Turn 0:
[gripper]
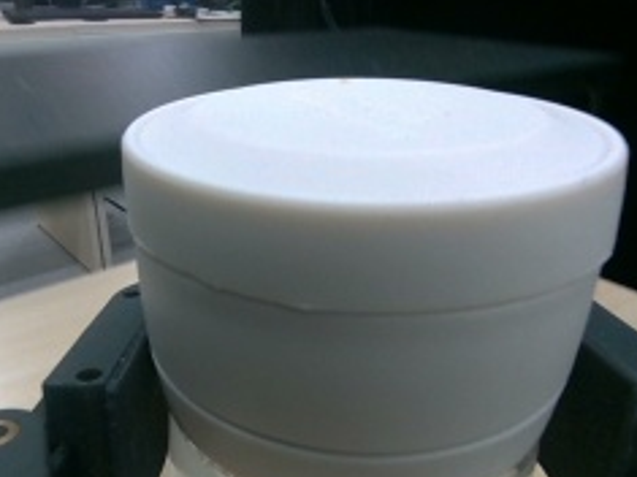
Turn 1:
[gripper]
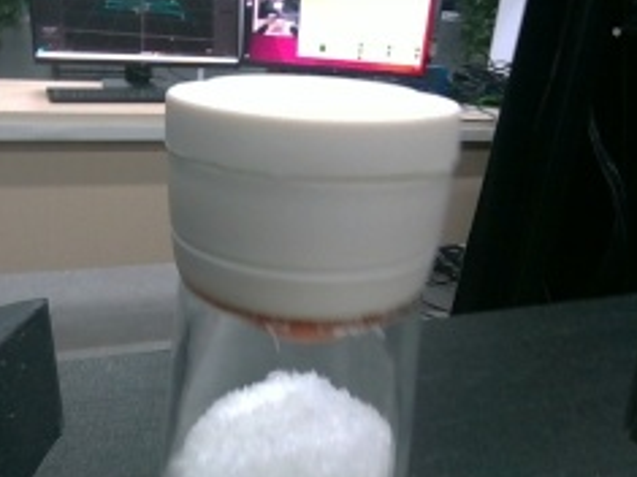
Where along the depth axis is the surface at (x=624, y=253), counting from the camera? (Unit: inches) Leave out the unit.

53.3

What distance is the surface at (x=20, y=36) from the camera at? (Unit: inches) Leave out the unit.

141.3

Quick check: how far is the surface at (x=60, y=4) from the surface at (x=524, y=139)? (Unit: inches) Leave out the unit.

60.2

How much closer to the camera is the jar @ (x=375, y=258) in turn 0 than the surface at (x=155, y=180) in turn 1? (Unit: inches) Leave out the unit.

58.9

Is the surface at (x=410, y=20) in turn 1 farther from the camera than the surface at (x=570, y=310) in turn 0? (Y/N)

Y

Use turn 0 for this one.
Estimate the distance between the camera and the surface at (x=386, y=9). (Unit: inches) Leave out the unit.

56.7

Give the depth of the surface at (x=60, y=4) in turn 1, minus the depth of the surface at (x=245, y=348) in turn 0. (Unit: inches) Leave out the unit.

73.6

